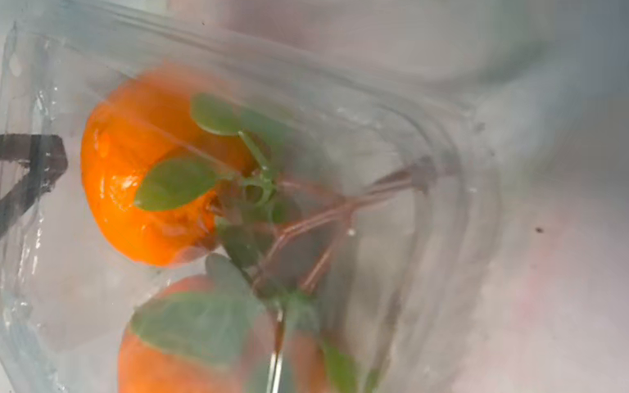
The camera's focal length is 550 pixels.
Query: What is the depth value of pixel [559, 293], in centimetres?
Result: 14.9 centimetres
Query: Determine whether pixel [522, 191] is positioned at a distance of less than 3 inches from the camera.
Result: no
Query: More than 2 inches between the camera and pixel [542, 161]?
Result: yes
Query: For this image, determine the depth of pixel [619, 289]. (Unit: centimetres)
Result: 14.2 centimetres
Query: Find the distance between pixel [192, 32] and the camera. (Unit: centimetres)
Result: 22.4 centimetres
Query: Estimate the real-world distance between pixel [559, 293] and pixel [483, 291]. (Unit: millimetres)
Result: 18 millimetres
